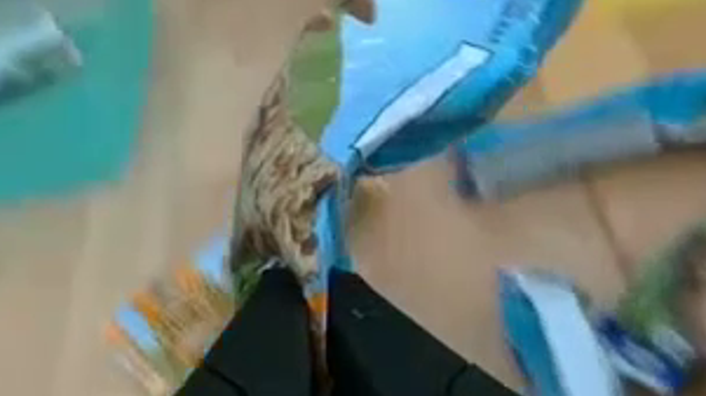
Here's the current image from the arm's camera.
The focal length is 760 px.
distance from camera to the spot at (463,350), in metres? I'd say 0.298 metres.
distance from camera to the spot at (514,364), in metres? I'd say 0.290 metres.
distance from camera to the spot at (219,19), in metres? I'd say 0.471 metres.
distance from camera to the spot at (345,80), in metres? I'd say 0.114 metres.
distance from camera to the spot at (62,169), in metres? I'd say 0.386 metres.
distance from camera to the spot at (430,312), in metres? I'd say 0.311 metres.
